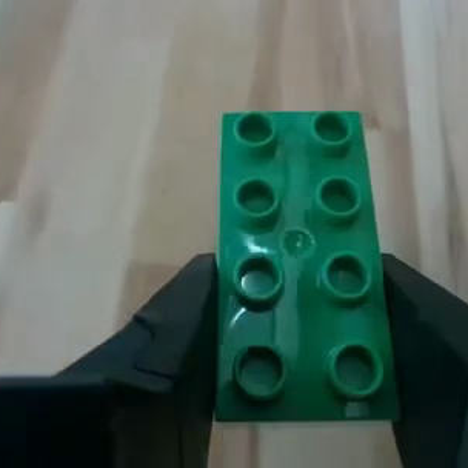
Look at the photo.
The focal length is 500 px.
is the green block thinner than 1.6 in across
Yes or no?
Yes.
Range to the green block?
3.3 in.
